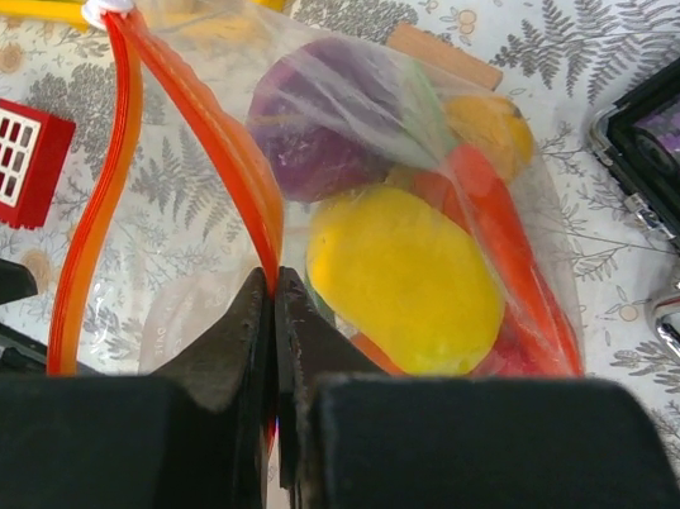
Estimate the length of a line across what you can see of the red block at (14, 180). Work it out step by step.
True size ≈ 9.7 cm
Edge pixels: (1, 222), (37, 111)
Size in pixels = sqrt((37 - 1)^2 + (222 - 111)^2) = 117 px
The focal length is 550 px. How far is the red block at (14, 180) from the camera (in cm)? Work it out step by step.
Depth = focal length * true size / size in pixels = 550 * 9.7 / 117 = 45.6 cm
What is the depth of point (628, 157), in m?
0.283
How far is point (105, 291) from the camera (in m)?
0.449
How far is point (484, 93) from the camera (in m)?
0.323
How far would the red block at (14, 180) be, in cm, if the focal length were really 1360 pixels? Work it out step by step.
Depth = focal length * true size / size in pixels = 1360 * 9.7 / 117 = 112.8 cm
